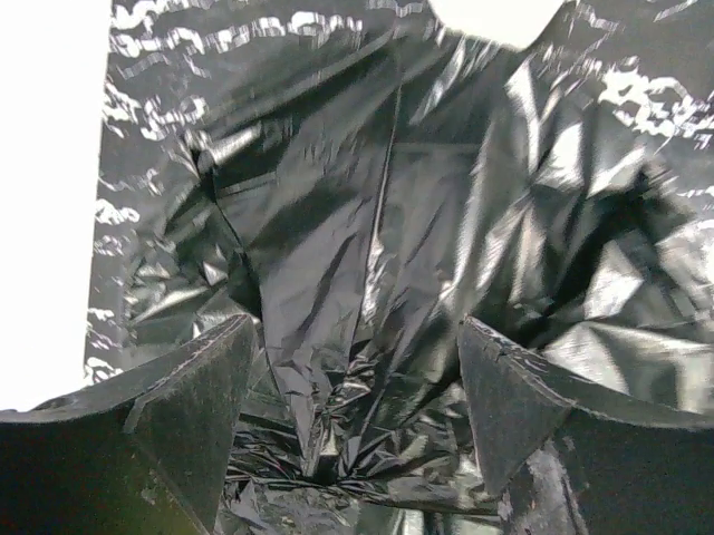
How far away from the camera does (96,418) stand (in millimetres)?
63

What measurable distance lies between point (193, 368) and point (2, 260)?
527 mm

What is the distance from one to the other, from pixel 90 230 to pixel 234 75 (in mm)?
278

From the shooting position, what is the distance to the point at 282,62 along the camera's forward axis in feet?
1.634

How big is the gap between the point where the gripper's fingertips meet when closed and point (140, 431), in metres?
0.084

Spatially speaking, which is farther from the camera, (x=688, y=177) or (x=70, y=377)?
(x=70, y=377)

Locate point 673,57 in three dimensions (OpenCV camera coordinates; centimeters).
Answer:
(28.4, -19.3, 38.8)

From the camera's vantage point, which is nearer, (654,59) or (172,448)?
(172,448)

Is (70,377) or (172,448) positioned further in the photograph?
(70,377)

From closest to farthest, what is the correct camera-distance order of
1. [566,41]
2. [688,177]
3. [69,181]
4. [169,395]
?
[169,395], [688,177], [566,41], [69,181]

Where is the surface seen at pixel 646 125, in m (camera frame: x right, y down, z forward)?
(0.263, -0.134, 0.393)

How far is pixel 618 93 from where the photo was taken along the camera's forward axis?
0.400 metres

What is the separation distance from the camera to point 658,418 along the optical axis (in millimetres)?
66

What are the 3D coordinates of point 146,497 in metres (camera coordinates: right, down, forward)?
(-0.038, 0.040, 0.077)

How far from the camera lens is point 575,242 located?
394 millimetres

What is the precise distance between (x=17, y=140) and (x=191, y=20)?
307 millimetres

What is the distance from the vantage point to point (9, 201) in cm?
56.5

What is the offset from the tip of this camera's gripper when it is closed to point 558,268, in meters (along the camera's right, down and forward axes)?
(0.182, -0.022, 0.242)

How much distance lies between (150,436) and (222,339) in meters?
0.043

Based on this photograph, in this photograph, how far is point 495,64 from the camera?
413 mm

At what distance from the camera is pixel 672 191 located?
38.5cm

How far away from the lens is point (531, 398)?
0.087 meters

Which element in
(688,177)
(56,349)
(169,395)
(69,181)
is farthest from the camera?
(69,181)

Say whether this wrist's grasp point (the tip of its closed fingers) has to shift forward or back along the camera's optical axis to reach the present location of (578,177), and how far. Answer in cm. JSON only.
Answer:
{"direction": "forward", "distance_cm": 24.4}

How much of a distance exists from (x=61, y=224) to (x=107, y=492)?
621 mm

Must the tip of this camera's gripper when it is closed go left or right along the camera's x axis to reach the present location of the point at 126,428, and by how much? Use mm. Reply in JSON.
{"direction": "left", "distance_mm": 36}

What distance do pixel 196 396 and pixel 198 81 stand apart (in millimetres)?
529
